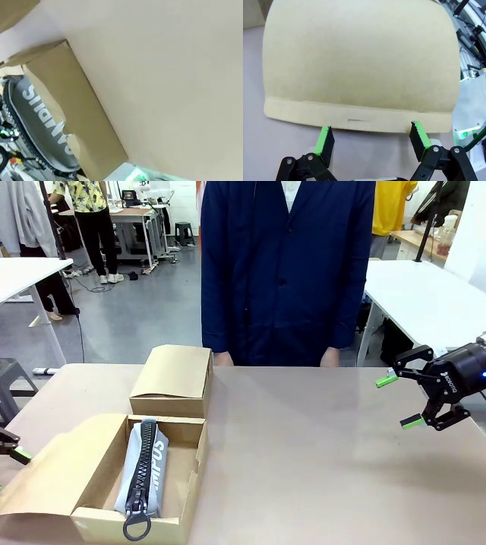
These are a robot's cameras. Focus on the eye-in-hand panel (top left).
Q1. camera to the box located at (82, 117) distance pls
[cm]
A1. 53cm

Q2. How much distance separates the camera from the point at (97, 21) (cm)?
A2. 42cm

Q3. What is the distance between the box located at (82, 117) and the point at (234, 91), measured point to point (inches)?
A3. 11in

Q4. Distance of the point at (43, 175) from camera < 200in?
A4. yes

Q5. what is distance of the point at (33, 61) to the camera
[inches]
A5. 19in

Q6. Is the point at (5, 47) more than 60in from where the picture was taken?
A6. no

